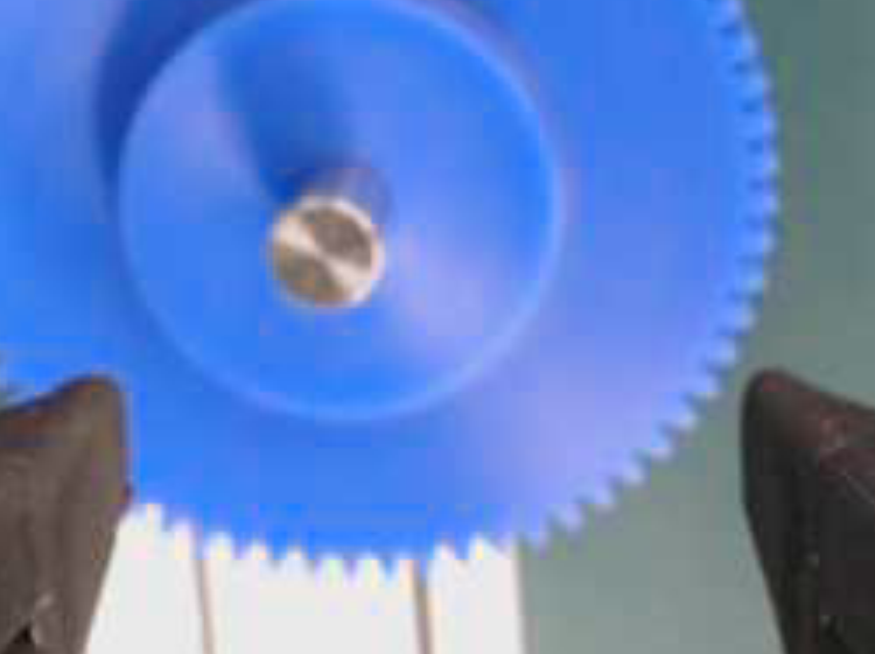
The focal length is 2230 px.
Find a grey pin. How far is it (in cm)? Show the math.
Position in the image: (327, 246)
Opposite edges: (325, 194), (325, 306)
Size in pixels = 306 - 194 = 112 px
Actual size: about 1.2 cm
Distance from the camera = focal length * actual size / size in pixels = 2230 * 1.2 / 112 = 23.9 cm
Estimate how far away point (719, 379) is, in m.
0.329
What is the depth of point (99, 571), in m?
0.160
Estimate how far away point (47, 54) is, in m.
0.263
